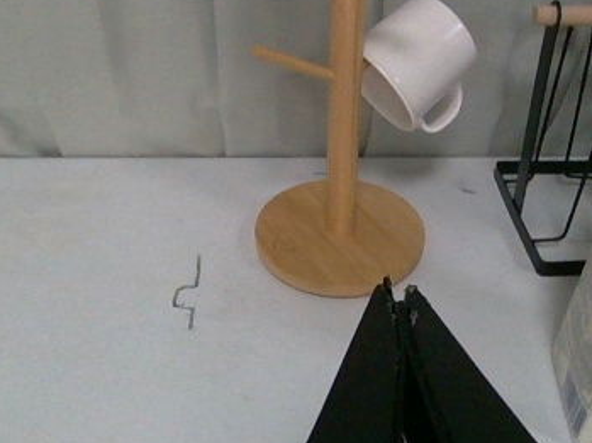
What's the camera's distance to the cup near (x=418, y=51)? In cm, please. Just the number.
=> 43.7
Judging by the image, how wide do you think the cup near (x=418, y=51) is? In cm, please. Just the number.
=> 8.4
